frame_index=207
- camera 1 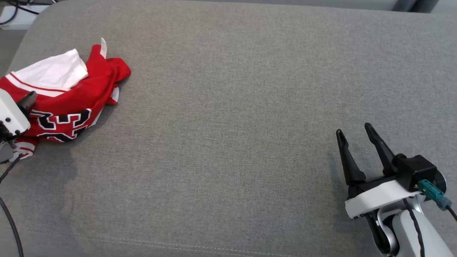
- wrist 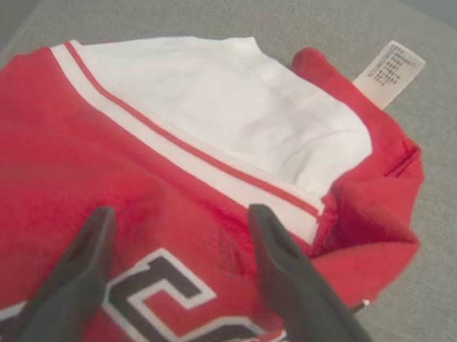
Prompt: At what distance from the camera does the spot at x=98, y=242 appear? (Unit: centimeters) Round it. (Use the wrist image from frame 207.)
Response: approximately 8 cm

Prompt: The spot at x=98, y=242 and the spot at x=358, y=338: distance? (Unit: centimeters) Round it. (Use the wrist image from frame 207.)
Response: approximately 6 cm

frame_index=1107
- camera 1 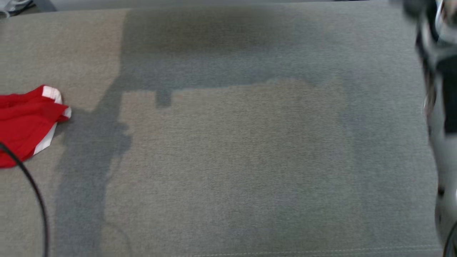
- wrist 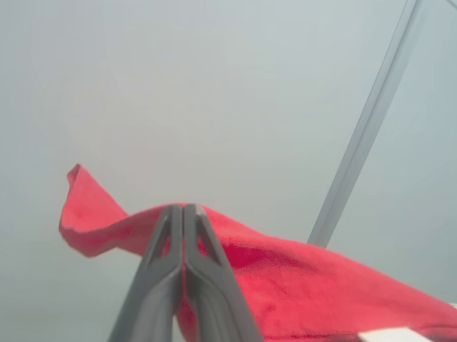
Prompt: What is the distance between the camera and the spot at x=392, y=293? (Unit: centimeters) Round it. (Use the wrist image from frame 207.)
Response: approximately 22 cm

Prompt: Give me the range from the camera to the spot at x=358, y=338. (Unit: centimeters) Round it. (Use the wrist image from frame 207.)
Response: approximately 6 cm

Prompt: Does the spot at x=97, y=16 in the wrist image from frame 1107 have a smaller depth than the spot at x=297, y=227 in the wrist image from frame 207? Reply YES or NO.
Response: NO

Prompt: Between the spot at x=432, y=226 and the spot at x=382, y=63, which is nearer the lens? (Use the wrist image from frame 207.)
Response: the spot at x=382, y=63

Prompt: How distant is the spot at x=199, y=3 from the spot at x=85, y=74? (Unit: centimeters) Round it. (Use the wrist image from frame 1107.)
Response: approximately 18 cm

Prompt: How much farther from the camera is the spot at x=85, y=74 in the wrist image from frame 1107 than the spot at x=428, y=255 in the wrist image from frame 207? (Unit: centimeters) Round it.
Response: 18 cm

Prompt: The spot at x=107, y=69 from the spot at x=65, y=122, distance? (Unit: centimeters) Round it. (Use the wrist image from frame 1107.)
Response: approximately 9 cm

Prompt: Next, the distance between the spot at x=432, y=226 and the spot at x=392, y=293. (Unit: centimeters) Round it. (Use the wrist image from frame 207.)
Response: approximately 6 cm

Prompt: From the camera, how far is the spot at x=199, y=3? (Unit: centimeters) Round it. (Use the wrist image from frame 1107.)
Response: approximately 45 cm

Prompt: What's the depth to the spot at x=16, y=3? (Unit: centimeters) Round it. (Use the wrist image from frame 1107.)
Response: approximately 36 cm

